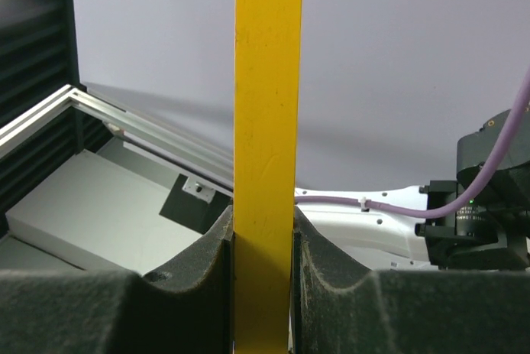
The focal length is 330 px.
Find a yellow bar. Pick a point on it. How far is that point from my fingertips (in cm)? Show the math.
Where the fingertips would meet: pixel (263, 210), depth: about 15.0 cm
Yellow bar: pixel (269, 5), depth: about 9.7 cm
Ahead = object depth - fingertip depth = 9.7 - 15.0 = -5.3 cm
Right of the fingertips: about 0.2 cm
Down from the fingertips: about -6.5 cm
Distance = sqrt(ahead^2 + right^2 + down^2) = sqrt((-5.3)^2 + 0.2^2 + (-6.5)^2) = 8.4 cm
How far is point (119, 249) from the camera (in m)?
3.40
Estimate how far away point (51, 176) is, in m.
3.57
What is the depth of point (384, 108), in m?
0.62
